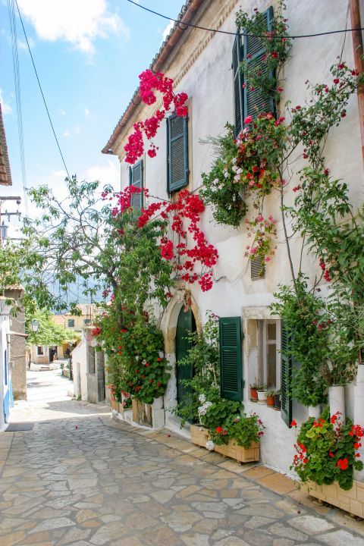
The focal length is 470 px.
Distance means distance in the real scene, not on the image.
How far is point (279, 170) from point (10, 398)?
14485 millimetres

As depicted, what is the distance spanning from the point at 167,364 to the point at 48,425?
14.4ft

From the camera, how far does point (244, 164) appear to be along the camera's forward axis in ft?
21.5

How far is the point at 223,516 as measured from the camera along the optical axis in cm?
508

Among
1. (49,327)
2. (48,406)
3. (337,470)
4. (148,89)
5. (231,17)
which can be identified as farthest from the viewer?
(49,327)

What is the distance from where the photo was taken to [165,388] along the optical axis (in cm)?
1029

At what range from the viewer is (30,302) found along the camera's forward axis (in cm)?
1066

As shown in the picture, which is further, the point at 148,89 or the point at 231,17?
the point at 148,89

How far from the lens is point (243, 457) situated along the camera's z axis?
6.73 m

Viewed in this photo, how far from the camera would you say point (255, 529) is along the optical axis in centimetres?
471

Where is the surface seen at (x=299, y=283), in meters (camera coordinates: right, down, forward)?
(1.42, 0.13, 5.69)

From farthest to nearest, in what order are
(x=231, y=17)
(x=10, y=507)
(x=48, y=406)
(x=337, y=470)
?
(x=48, y=406)
(x=231, y=17)
(x=10, y=507)
(x=337, y=470)

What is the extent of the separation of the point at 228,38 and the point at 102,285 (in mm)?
5850

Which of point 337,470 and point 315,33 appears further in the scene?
point 315,33

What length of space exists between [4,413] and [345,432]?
10.5m

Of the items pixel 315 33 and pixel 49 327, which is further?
pixel 49 327

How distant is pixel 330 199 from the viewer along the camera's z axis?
5.35 m

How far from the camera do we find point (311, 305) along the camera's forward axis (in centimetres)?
543

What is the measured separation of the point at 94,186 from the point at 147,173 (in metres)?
1.89

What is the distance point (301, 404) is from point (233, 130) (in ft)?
14.1

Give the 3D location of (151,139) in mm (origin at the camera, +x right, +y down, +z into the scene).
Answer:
(-754, -3287, 11508)

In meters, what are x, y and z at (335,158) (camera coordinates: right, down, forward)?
(1.77, -1.32, 5.41)

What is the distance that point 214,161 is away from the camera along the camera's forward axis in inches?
319
